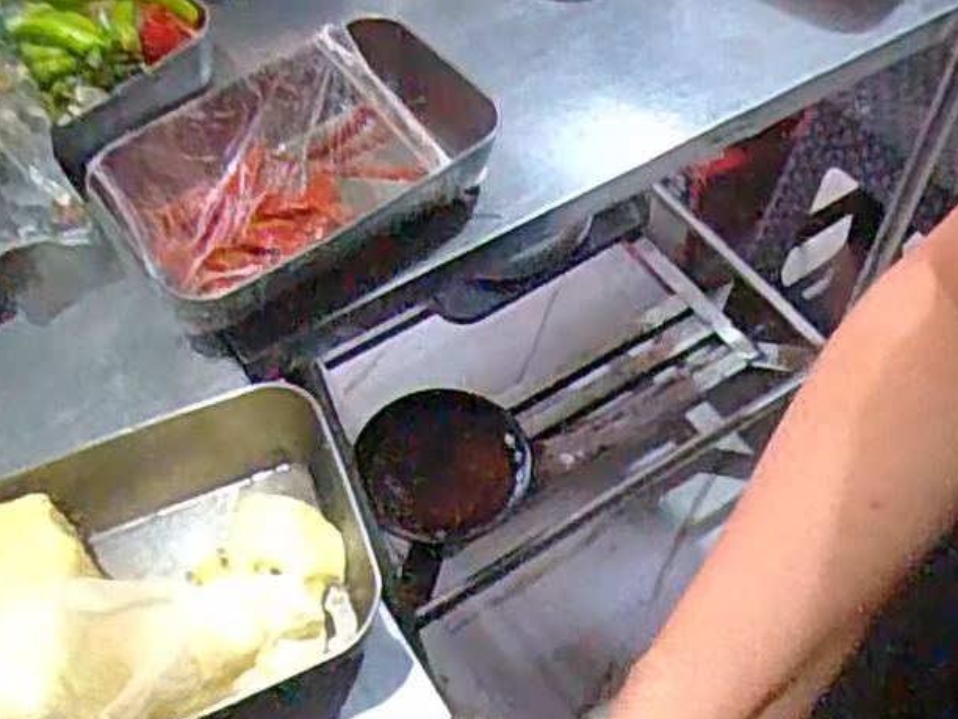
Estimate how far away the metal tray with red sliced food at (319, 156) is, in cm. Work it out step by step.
Edges: (131, 258), (463, 73)
Physical size: about 23.6 cm
Size in the image = sqrt((463 - 131)^2 + (258 - 73)^2) = 380 px
Focal length: about 990 px
Depth = focal length * physical size / size in the image = 990 * 23.6 / 380 = 61.5 cm
